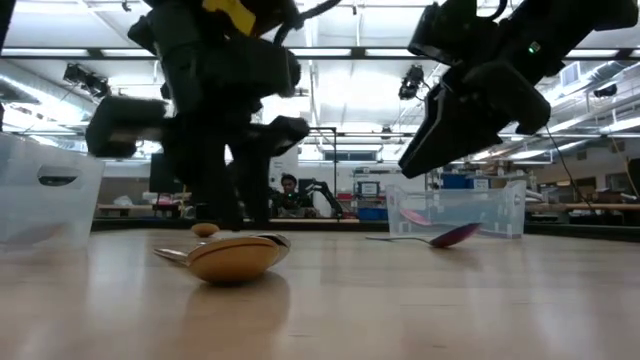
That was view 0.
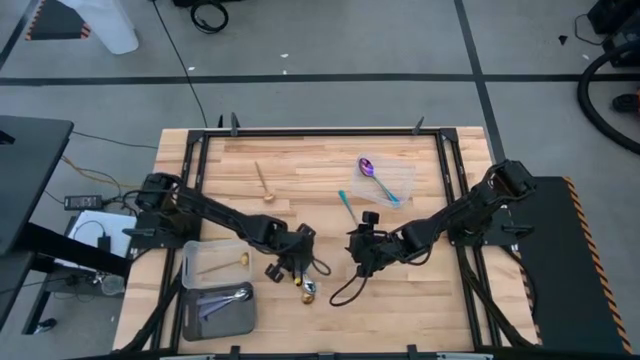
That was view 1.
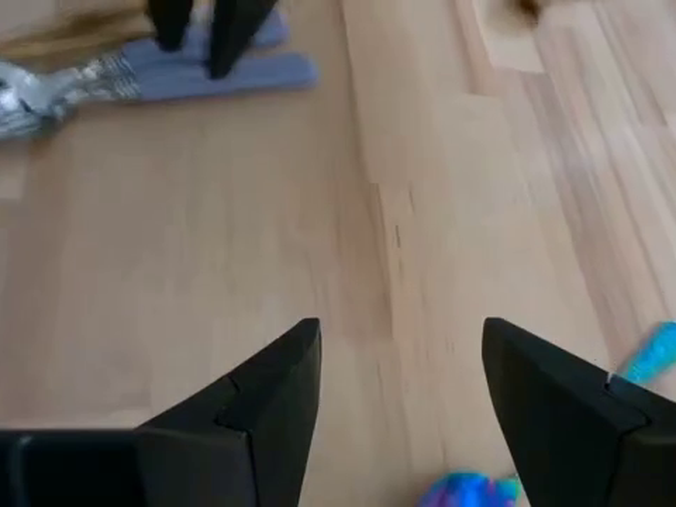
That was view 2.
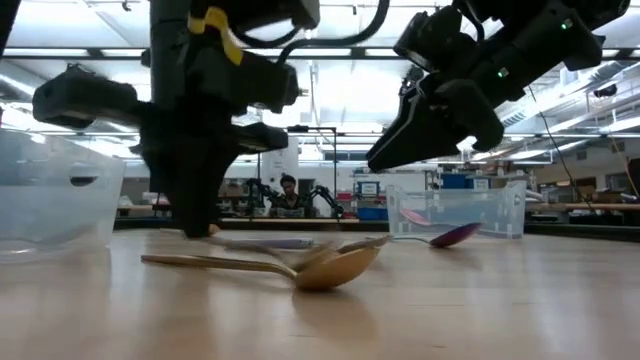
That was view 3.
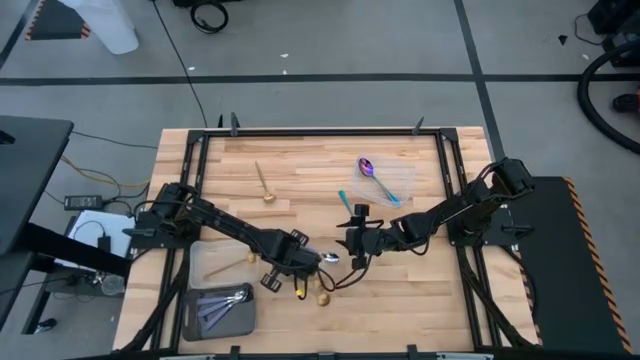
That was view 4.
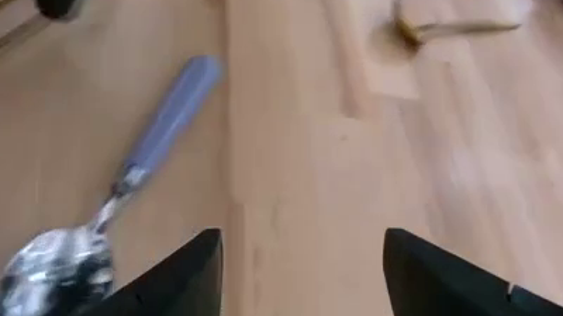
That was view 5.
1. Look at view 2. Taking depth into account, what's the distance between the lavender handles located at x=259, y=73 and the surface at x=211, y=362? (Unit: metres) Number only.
0.137
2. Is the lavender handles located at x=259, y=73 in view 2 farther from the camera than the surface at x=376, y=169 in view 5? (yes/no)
No.
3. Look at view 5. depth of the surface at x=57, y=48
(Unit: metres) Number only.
0.220
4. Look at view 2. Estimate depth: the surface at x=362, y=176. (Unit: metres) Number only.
0.218
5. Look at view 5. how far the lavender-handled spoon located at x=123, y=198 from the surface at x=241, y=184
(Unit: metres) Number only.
0.055
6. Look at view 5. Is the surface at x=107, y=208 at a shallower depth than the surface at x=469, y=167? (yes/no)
Yes.
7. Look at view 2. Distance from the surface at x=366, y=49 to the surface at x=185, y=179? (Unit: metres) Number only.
0.129
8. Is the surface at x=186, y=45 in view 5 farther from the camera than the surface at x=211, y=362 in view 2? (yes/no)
Yes.
